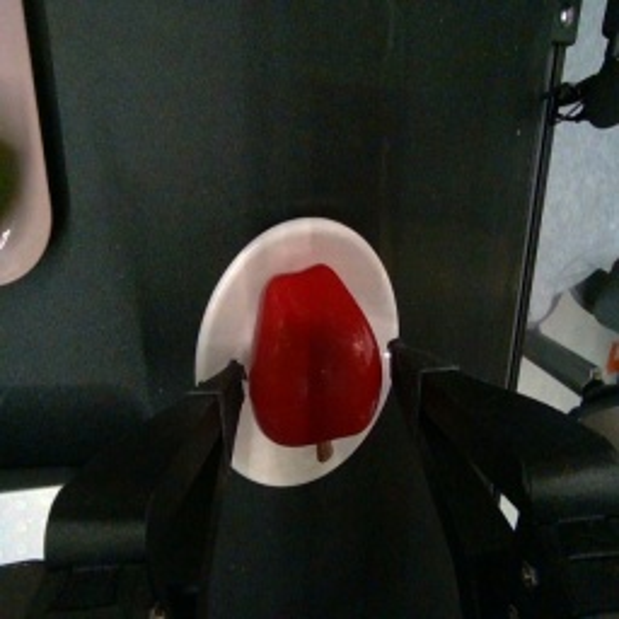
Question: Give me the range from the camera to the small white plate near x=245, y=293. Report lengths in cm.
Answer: 15.5 centimetres.

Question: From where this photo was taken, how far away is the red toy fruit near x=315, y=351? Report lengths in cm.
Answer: 13.6 centimetres.

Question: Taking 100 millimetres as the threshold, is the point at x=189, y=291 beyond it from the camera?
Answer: Yes.

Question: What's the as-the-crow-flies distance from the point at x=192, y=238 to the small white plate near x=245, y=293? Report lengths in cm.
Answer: 2.7 centimetres.

